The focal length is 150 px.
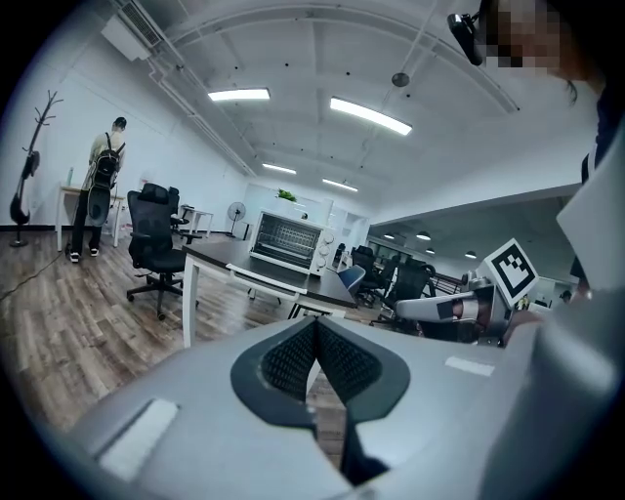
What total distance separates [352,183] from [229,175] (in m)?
4.494

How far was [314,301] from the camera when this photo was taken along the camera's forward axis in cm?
55.6

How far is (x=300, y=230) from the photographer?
0.754 meters

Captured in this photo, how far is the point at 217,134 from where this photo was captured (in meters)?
2.742

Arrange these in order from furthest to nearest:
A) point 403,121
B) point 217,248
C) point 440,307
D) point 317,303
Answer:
point 403,121, point 217,248, point 317,303, point 440,307

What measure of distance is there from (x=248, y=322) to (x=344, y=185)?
15.074 ft

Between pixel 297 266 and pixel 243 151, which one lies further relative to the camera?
pixel 243 151

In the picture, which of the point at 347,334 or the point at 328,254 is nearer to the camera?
the point at 347,334

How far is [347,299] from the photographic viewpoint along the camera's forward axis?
579 mm

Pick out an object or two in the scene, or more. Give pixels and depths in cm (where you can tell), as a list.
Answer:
- oven (285, 243): 77.0 cm
- person (96, 215)

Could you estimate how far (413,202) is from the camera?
3.180 meters

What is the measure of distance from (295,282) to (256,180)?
5.988 m

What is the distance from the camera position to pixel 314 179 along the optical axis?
17.510ft

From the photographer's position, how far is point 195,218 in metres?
3.532

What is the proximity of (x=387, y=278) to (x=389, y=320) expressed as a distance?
4.068 ft

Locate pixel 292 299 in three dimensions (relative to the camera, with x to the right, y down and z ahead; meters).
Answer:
(-0.080, 0.195, 0.530)

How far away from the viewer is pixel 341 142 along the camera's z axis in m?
3.553

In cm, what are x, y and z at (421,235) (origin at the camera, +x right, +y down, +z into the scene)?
(382.2, -41.2, 455.3)
